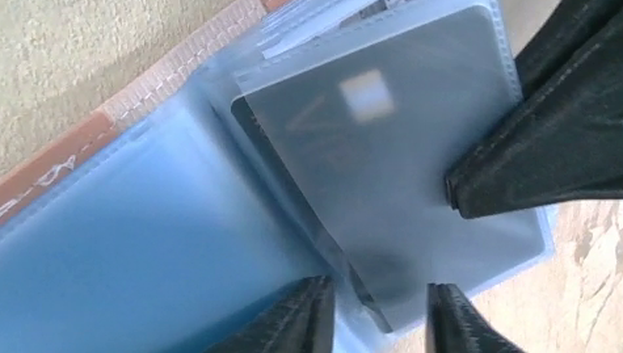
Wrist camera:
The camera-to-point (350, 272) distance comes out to 14 cm.
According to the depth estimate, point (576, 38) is 11 cm from the camera.
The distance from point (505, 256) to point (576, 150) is 4 cm.
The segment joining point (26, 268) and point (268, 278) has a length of 5 cm.
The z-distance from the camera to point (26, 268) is 11 cm.
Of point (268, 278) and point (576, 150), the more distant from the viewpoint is point (268, 278).
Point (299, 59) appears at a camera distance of 11 cm.
